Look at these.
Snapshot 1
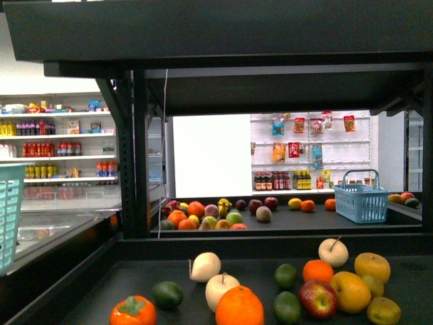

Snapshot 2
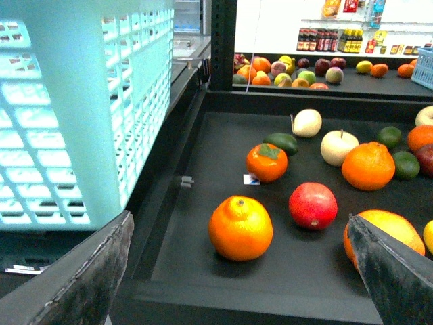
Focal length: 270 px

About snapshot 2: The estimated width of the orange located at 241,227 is 10.0 centimetres.
